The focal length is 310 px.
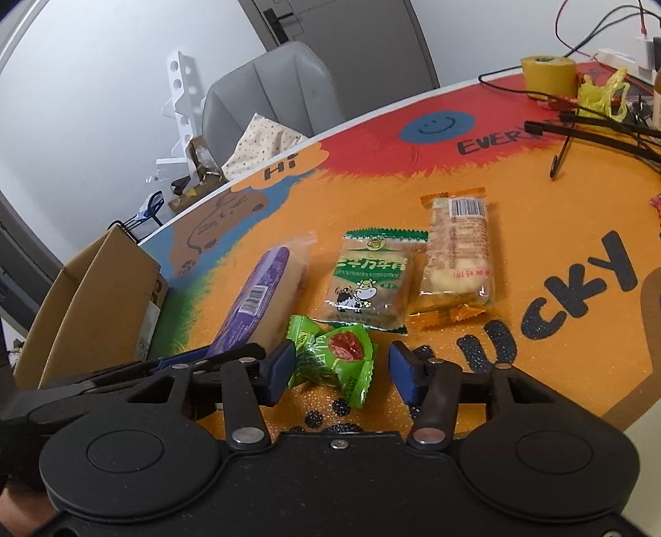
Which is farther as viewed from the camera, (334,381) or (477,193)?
(477,193)

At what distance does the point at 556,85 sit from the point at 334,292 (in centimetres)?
37.0

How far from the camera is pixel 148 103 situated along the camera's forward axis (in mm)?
1431

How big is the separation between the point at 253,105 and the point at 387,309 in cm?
97.4

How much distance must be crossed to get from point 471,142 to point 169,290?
0.376 metres

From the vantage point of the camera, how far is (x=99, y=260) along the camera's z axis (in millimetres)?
229

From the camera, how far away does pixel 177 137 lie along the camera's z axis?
1.632 metres

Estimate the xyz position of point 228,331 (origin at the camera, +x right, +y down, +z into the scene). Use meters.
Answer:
(-0.071, 0.037, 0.186)

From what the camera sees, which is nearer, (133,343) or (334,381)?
(334,381)

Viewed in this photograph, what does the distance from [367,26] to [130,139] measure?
5.396 feet

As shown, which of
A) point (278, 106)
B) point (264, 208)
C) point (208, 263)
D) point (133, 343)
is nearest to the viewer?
point (133, 343)

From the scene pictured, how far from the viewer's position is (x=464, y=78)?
1.242m

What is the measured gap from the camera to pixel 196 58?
4.358 feet

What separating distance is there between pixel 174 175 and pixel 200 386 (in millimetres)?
1833

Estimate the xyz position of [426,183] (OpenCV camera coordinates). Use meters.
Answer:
(0.078, -0.080, 0.262)

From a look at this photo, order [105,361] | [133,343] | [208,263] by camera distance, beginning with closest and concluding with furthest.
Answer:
1. [105,361]
2. [133,343]
3. [208,263]

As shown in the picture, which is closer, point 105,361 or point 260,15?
point 105,361

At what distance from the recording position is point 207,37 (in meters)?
1.255

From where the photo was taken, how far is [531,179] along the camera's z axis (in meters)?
0.213

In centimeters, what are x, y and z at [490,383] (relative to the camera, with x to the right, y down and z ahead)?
(4.6, 3.4, 8.1)

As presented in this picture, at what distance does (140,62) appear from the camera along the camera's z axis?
1.235m

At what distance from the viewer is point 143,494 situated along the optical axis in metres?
0.034

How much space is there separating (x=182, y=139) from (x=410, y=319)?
1885 millimetres
